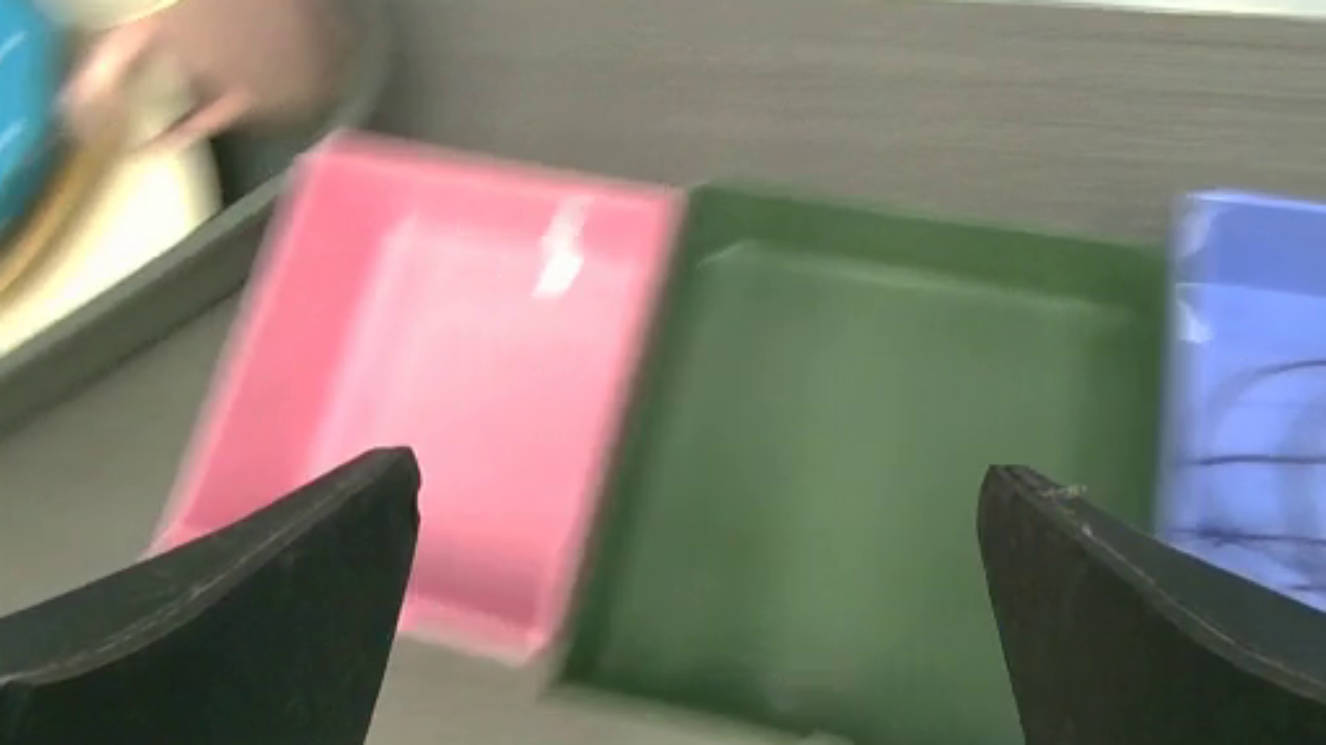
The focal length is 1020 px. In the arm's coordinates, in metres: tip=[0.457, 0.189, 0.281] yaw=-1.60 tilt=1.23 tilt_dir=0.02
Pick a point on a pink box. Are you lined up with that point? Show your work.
Pink box: at (445, 307)
Going straight down, the gripper lands at: (804, 635)
Gap right in the picture ≈ -0.154 m
Gap up in the picture ≈ 0.141 m
Picture right, in the arm's axes = (cos(yaw), sin(yaw)) = (cos(-1.60), sin(-1.60)) = (-0.029, -1.000)
Picture up, in the arm's axes = (-sin(yaw), cos(yaw)) = (1.000, -0.029)
Move = gap right × picture right + gap up × picture up = -0.154 × (-0.029, -1.000) + 0.141 × (1.000, -0.029) = (0.145, 0.150) m
Goal = tip + move = (0.457, 0.189) + (0.145, 0.150) = (0.602, 0.339) m
Length of the move = √(0.145² + 0.150²) = 0.209 m
Lined up (within 0.02 m)? 0.209 ≥ 0.02, so no
